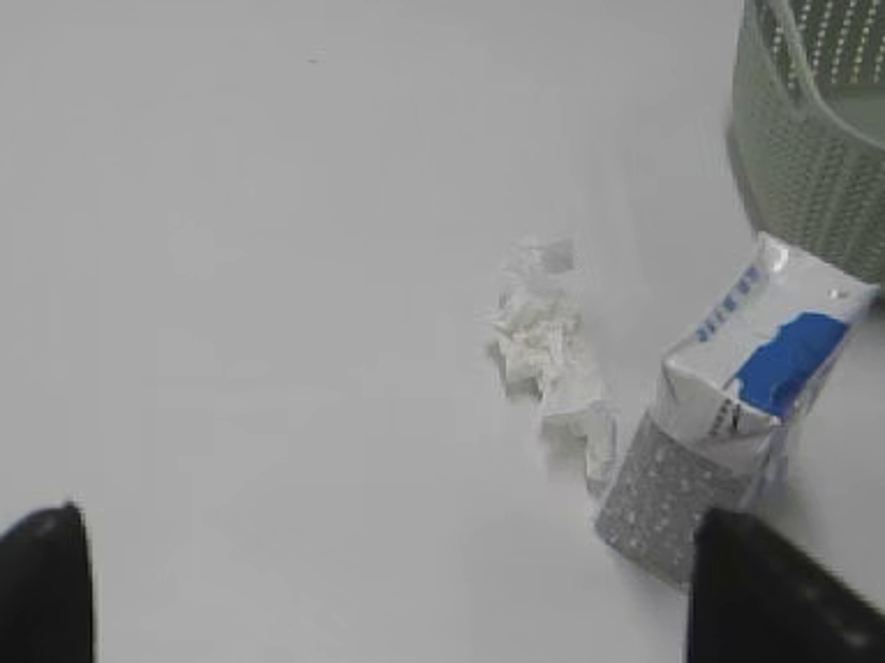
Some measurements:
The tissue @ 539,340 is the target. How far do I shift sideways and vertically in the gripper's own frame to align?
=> Right 0.060 m, then down 0.096 m
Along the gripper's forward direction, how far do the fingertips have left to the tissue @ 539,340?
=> 0.294 m
